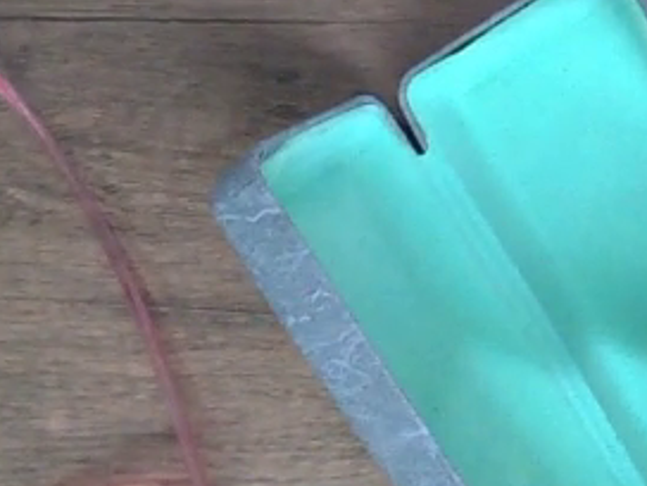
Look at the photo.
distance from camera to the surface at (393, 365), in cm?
about 19.3 centimetres
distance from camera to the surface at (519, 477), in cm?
about 23.6 centimetres
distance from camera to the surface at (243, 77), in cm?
about 24.4 centimetres
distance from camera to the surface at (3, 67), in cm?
about 23.4 centimetres
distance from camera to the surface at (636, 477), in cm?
about 24.9 centimetres
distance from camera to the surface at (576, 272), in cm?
about 24.4 centimetres
